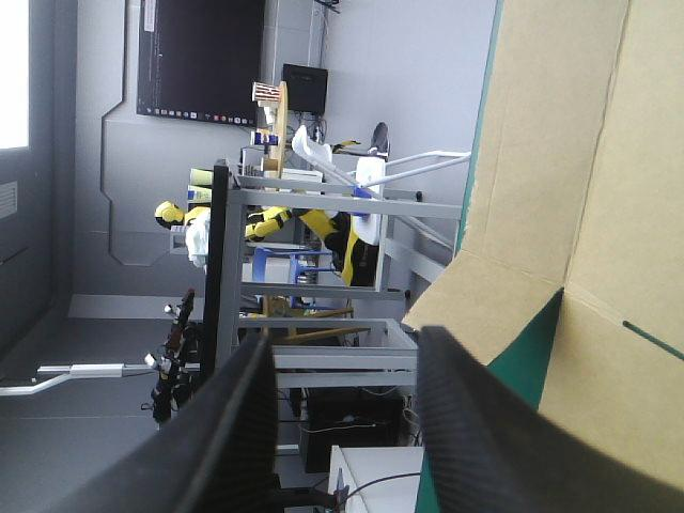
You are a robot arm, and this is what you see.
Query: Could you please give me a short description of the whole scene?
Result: The view looks tilted sideways and shows an indoor workspace with a grey metal frame holding assorted equipment. Large pieces of tan, cardboard-like material fill the right side, with pale walls and a dark screen-like panel further back. Part of a gripper appears out of focus in the foreground.
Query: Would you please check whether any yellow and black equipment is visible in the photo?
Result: Yes, there is yellow and black equipment visible near the metal frame.
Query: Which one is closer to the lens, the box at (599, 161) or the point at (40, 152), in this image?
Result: box at (599, 161)
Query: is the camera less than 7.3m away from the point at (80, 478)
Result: yes
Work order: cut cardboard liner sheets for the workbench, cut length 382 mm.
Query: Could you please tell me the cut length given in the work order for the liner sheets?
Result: The cut length given in the work order is 382 mm.
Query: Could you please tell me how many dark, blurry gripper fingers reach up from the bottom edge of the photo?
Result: There are two dark, blurry gripper fingers reaching up from the bottom edge.
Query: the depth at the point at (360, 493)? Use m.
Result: 1.89
